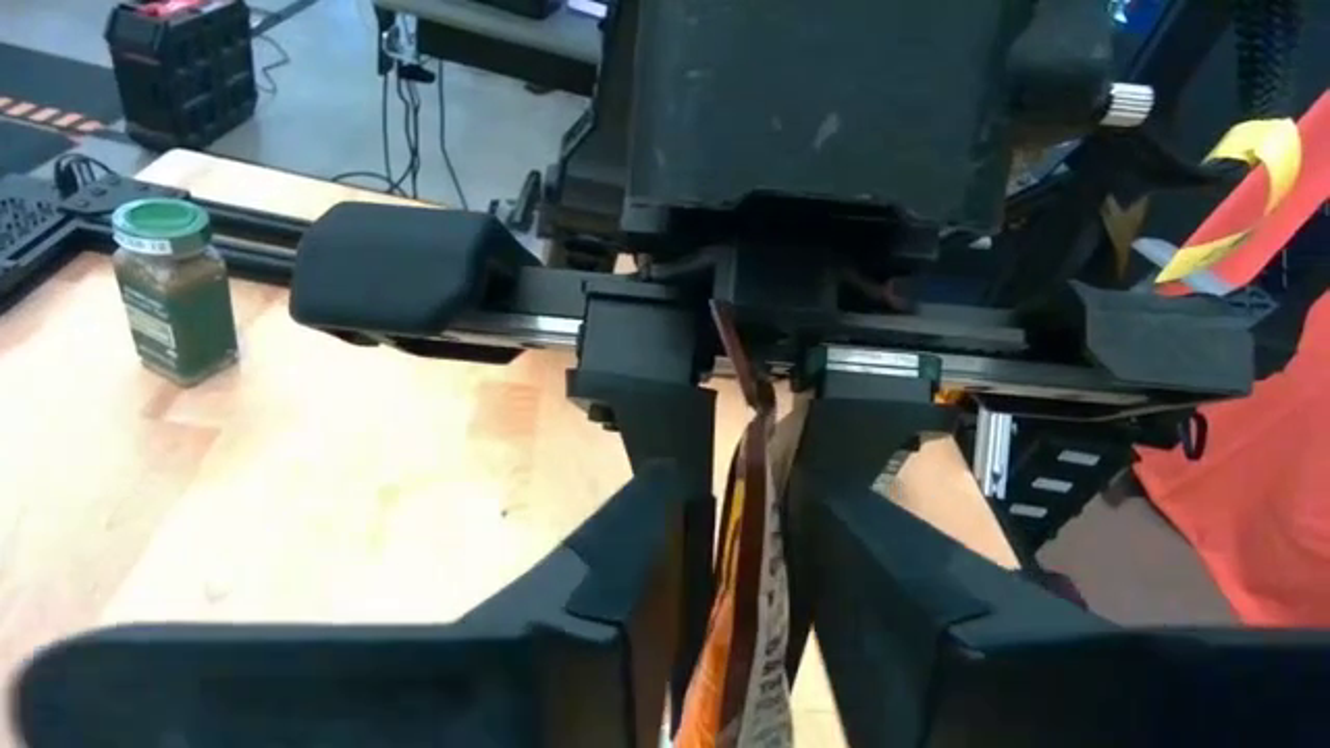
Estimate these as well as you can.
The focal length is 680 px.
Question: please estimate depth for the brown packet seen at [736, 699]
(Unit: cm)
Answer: about 10.8 centimetres

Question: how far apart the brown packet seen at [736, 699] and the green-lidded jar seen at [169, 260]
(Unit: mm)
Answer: about 412 millimetres

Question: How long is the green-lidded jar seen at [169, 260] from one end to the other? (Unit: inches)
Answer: about 4.4 inches

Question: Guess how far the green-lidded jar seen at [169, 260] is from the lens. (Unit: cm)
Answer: about 37.4 centimetres

